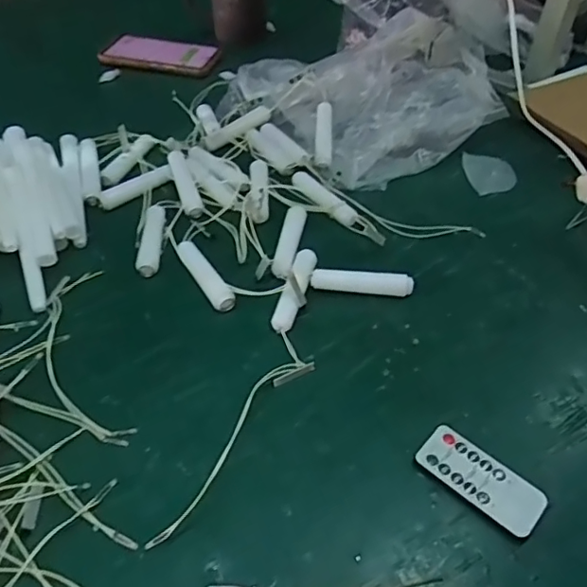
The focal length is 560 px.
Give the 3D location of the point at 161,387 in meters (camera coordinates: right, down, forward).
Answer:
(-0.104, 0.074, 0.441)

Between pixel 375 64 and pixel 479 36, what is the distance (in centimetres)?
26.7

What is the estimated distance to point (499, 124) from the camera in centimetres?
67.6

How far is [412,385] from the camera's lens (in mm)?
440

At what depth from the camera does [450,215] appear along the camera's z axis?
59.5 centimetres

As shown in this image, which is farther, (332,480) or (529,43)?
(529,43)

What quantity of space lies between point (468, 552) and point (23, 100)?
0.76 m

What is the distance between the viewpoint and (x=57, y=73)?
2.698 feet

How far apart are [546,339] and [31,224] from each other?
47.1 cm

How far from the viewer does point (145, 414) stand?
0.42 m

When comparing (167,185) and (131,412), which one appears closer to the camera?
(131,412)

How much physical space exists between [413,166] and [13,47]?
662mm

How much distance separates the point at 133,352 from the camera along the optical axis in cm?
46.5

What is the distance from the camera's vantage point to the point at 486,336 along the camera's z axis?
47.7 cm

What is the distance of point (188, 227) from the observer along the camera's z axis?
1.841ft

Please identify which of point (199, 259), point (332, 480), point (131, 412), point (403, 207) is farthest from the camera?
point (403, 207)

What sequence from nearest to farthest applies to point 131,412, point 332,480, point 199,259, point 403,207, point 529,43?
point 332,480 → point 131,412 → point 199,259 → point 403,207 → point 529,43

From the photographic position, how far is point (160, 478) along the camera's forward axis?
0.39m

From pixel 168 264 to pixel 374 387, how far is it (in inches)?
8.77

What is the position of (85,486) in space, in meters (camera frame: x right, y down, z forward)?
(-0.142, 0.131, 0.381)

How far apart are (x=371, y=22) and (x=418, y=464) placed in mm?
562

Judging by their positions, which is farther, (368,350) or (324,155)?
(324,155)

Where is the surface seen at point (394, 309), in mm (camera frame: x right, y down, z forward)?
(90, 14, 497)
